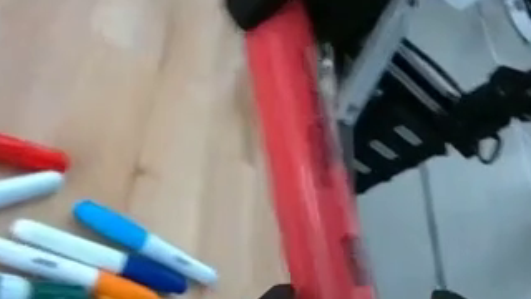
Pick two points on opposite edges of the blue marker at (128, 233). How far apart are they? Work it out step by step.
Physical span ≈ 8.4 cm
Opposite edges: (76, 207), (217, 278)
Span in the image = sqrt((217 - 76)^2 + (278 - 207)^2) = 158 px
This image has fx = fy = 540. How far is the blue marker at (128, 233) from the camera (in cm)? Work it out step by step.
Distance = focal length * physical span / span in the image = 540 * 8.4 / 158 = 28.7 cm
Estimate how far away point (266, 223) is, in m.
0.372
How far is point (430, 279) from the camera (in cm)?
232.0
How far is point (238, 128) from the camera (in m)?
0.390
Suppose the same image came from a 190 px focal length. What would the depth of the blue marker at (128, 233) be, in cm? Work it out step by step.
Distance = focal length * physical span / span in the image = 190 * 8.4 / 158 = 10.1 cm
